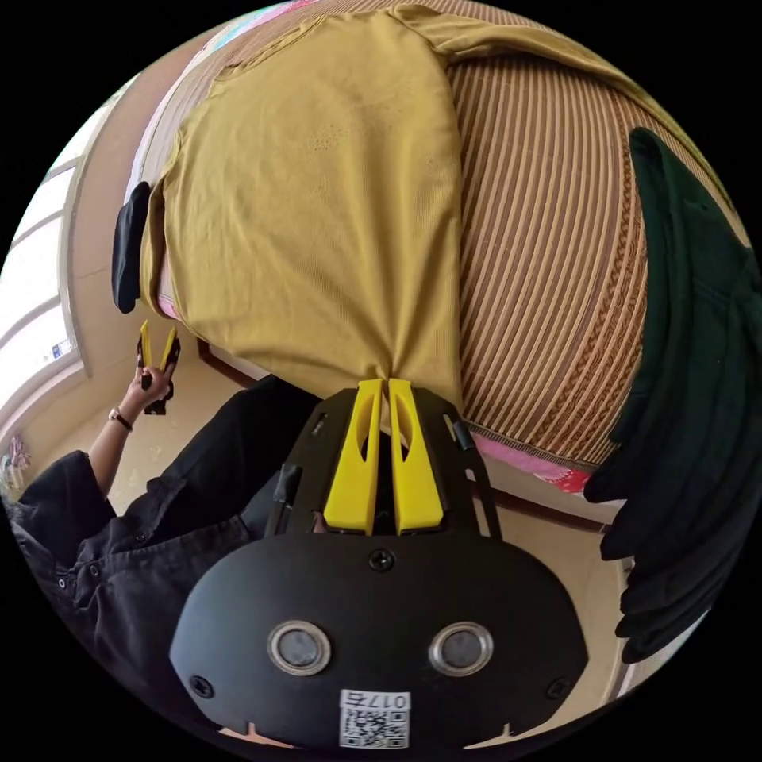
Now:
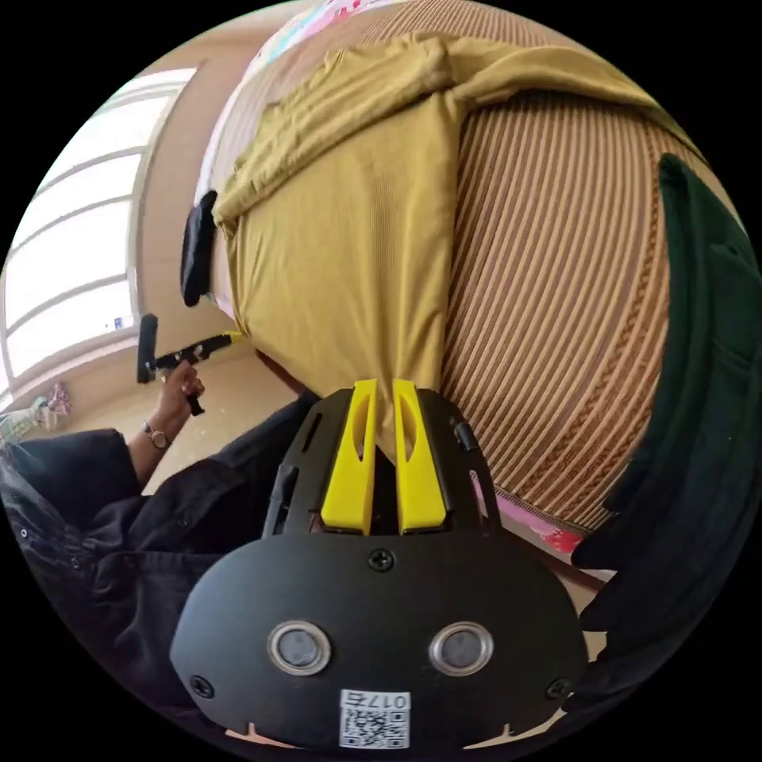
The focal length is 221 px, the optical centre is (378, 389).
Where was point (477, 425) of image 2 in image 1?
[485, 379]
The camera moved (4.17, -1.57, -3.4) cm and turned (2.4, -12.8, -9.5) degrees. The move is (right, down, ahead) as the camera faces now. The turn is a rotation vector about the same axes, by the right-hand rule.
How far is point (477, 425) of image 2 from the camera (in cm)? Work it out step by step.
In image 1: (485, 379)
Lens distortion: too large to triangulate
Depth by eye ≈ 19.4 cm
